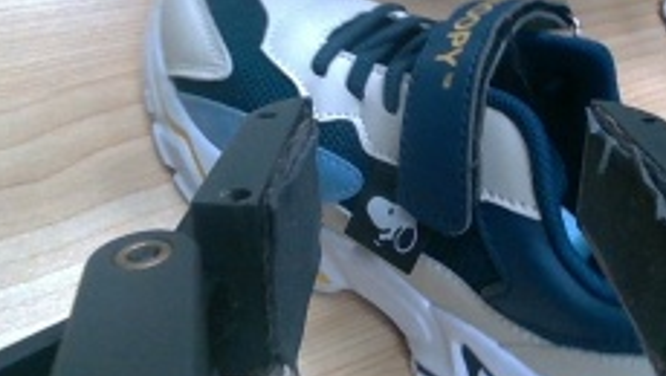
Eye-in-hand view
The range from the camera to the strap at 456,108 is 154 millimeters.
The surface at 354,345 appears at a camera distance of 201 millimeters.
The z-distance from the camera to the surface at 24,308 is 179 millimeters.
